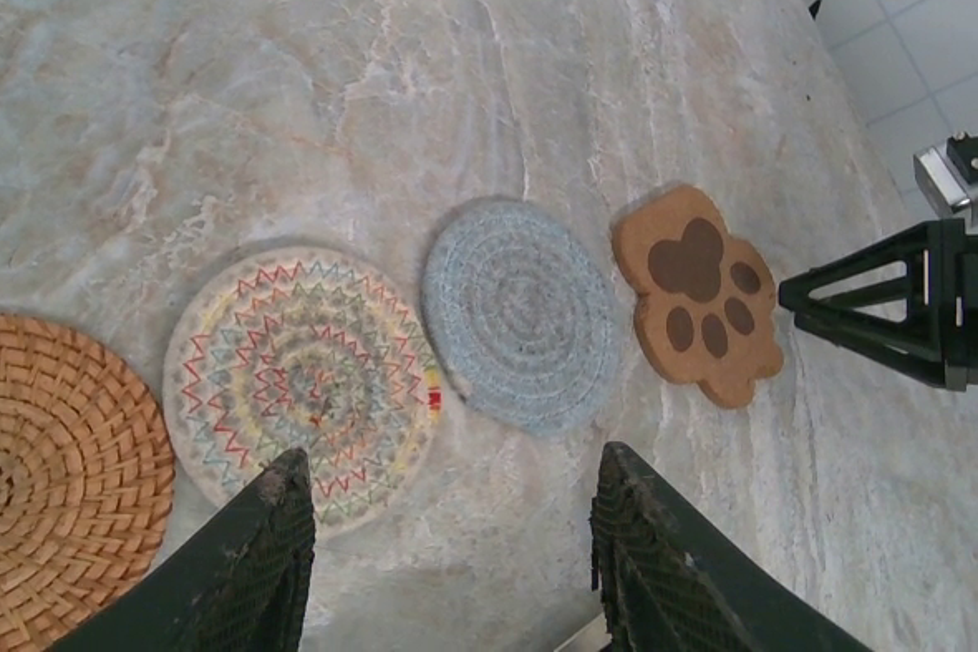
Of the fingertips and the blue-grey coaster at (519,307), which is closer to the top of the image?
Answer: the blue-grey coaster at (519,307)
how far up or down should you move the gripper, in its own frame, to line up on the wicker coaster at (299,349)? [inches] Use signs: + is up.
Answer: -2.7
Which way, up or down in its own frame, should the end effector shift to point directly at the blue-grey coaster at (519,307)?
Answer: down
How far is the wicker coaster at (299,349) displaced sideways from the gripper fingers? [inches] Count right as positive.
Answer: -2.2
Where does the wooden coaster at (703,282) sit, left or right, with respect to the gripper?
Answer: right
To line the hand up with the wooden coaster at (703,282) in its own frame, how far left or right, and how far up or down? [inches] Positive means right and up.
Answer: [5.6, -4.2]
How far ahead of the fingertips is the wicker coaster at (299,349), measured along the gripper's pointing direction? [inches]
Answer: 5.1
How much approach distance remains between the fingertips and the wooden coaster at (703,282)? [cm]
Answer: 24.5
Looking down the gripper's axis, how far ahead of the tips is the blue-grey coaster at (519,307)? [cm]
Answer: 18.4
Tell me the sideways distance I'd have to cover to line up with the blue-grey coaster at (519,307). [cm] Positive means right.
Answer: 3.2
